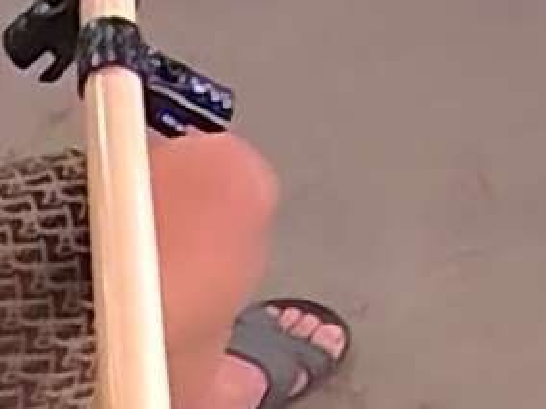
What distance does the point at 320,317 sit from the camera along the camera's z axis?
1.07m

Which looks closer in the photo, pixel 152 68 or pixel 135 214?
pixel 135 214

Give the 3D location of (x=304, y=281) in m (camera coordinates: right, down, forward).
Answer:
(0.030, 0.074, 1.175)

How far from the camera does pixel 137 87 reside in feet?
1.81

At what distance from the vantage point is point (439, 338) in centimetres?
115.3

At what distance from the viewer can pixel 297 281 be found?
1.17 metres

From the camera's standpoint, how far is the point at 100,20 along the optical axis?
0.57 m

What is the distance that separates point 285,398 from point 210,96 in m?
0.49

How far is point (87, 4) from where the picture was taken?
23.01 inches

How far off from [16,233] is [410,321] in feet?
2.28

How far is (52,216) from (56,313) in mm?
43

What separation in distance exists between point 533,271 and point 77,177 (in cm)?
73.5

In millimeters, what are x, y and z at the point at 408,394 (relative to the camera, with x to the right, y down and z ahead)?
(121, 173, 1111)

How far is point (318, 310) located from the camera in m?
1.08

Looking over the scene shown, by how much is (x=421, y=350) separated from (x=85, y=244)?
2.234ft

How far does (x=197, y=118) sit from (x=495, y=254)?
26.40 inches

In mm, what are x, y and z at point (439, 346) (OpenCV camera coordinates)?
(153, 133, 1149)

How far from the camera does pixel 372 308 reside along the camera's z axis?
116.0 cm

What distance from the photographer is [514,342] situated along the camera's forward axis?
3.767 feet
